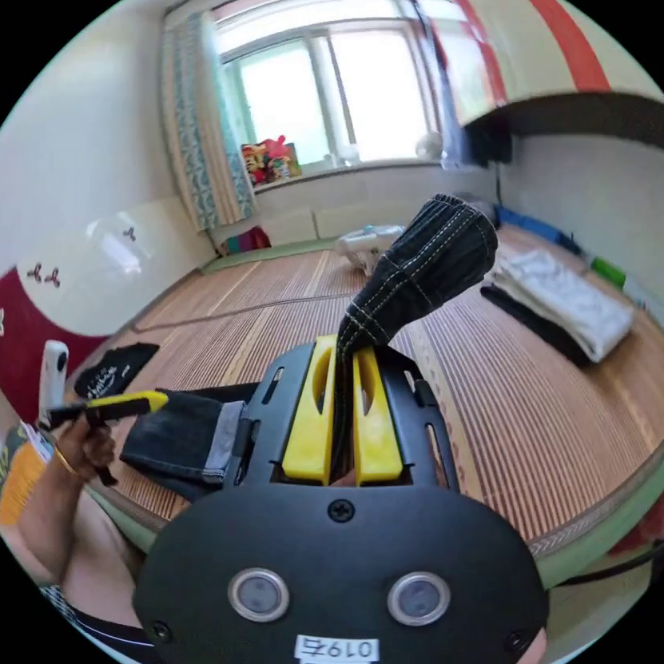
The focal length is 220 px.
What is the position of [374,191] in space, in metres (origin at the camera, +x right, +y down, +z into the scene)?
(0.422, -1.458, 2.054)

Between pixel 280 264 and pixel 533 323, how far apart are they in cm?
168.2

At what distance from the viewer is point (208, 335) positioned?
3.138 feet

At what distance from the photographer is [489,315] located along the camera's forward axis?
628 mm

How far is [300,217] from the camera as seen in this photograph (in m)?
2.304

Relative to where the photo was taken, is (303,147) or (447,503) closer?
(447,503)

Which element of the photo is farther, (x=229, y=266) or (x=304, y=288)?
(x=229, y=266)

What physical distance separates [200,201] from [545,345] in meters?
3.068

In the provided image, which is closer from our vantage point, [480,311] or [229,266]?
[480,311]

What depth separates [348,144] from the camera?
6.535 feet

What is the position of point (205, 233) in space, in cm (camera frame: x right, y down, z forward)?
(-154.6, -119.9, 237.0)

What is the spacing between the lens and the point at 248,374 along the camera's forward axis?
2.214 ft

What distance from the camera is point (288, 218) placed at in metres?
2.325

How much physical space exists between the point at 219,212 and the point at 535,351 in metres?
2.839

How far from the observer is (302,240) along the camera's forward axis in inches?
95.81

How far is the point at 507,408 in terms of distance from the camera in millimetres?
366

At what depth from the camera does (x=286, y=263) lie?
1720 millimetres

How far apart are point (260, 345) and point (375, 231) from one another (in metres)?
0.835

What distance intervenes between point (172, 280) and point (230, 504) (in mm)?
2385

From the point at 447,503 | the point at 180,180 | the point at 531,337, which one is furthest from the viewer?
the point at 180,180

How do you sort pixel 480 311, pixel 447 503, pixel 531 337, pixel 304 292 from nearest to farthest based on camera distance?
pixel 447 503
pixel 531 337
pixel 480 311
pixel 304 292

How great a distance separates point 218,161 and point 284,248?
4.090ft

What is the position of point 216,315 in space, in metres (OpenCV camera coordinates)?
(-0.624, -0.094, 1.134)
